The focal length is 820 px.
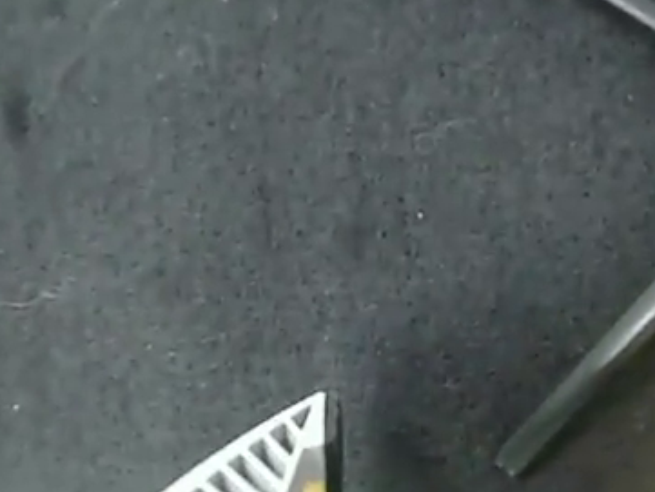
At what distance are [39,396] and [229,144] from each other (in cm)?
5.5

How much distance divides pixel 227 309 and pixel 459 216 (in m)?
0.041

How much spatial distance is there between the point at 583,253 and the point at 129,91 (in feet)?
0.260

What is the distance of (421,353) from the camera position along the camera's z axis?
12.9 cm

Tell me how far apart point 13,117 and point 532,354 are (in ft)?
0.317

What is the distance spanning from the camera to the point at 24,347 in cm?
14.6

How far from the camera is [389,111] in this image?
0.433ft

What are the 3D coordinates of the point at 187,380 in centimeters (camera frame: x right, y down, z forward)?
(-2.3, 2.2, 13.8)

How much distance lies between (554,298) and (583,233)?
0.011m

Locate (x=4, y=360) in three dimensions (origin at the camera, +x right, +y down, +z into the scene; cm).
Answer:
(-5.6, 2.0, 14.7)

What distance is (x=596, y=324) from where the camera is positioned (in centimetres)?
12.3

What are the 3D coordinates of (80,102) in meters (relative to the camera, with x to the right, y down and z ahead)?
(-0.042, -0.024, 0.145)

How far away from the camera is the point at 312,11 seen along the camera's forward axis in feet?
0.445

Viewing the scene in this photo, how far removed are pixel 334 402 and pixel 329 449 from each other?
0.066 feet

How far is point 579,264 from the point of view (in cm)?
12.4

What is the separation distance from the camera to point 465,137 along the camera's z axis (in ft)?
0.423

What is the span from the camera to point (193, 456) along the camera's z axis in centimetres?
13.8

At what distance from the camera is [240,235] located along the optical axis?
13.7 centimetres
